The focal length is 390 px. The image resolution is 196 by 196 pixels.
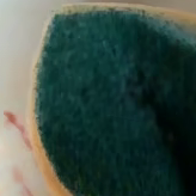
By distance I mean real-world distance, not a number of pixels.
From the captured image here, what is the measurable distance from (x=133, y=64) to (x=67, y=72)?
15 mm

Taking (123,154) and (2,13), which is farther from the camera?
(2,13)

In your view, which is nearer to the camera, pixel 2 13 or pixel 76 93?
pixel 76 93

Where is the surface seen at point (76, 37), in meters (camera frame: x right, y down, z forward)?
(-0.005, -0.014, 0.093)

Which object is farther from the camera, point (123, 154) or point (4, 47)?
point (4, 47)

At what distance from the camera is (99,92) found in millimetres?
90

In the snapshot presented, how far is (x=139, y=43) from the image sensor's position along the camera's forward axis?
0.290ft

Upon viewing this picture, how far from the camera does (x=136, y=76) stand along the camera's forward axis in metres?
0.09

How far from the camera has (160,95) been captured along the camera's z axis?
0.09 meters

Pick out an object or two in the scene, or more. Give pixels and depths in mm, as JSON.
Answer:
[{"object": "green-and-yellow sponge", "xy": [176, 112], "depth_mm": 86}]

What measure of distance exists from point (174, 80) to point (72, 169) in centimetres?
3.1

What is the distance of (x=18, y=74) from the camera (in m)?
0.12

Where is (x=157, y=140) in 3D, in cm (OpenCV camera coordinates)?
(1.3, 1.0, 8.7)

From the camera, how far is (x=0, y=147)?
11.6cm

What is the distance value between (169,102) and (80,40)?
25 mm

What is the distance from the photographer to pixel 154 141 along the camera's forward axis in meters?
0.09

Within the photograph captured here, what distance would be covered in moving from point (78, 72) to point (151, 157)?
26 millimetres

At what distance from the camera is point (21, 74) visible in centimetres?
11.6
